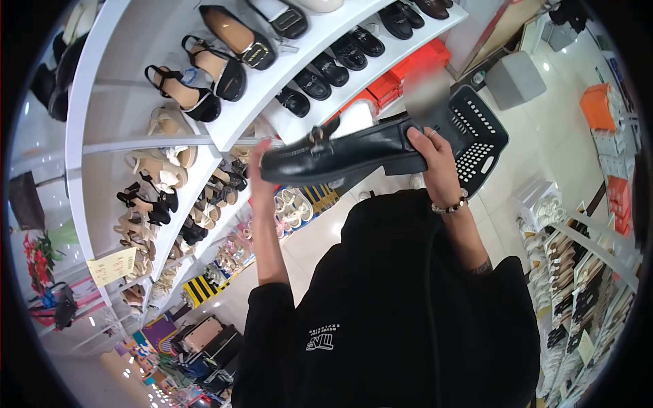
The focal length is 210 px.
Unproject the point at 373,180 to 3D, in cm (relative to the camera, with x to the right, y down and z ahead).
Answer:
(31.6, -14.9, 145.0)

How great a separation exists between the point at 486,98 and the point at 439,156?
144.1 centimetres

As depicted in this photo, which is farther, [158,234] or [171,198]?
[158,234]

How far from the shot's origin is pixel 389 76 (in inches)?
35.28

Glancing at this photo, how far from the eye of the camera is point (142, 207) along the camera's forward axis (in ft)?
1.897

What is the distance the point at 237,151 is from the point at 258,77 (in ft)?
1.733

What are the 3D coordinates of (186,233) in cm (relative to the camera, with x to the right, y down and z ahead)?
(-83.4, 18.6, 101.1)

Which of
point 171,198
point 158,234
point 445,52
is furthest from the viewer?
point 445,52

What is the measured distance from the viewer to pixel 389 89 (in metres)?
0.970

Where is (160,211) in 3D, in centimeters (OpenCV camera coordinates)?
(-59.4, 3.4, 56.3)

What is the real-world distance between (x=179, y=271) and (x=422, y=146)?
1.763m

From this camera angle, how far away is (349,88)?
0.726m

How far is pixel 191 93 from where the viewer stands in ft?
1.244

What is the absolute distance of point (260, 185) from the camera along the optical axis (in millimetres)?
384

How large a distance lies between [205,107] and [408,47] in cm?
72.4

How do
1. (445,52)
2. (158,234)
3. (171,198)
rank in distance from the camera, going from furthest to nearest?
1. (445,52)
2. (158,234)
3. (171,198)

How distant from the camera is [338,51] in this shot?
1.944ft

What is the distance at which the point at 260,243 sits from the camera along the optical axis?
0.403 metres

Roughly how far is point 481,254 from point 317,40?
52.5 centimetres

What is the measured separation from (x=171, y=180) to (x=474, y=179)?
1191mm

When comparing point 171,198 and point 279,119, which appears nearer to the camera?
point 171,198

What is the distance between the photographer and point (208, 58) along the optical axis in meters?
0.361
